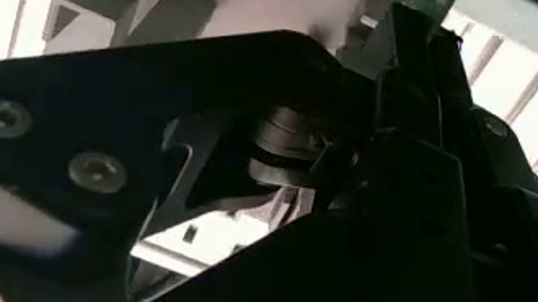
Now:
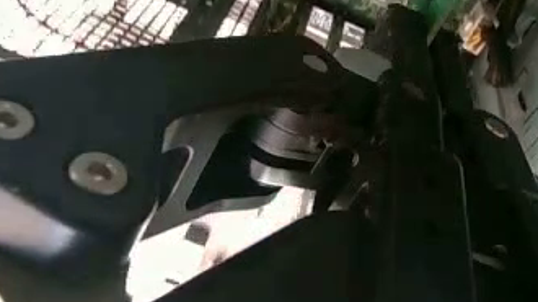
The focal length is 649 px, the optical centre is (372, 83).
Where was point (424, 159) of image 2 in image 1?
on the gripper
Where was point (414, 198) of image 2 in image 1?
on the gripper
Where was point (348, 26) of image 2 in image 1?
out of view
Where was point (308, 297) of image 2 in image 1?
on the gripper
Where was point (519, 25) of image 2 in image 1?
out of view
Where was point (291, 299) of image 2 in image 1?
on the gripper
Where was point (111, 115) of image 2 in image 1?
on the gripper
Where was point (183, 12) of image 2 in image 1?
out of view
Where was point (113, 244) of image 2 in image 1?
on the gripper
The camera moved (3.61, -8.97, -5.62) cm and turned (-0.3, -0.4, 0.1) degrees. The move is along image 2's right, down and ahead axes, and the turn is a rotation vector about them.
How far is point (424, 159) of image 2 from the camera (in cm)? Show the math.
In image 1: it moves with the camera, so can't triangulate
Depth by eye ~ 9.8 cm
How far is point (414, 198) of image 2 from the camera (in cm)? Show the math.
In image 1: it moves with the camera, so can't triangulate
Depth by eye ~ 8.9 cm
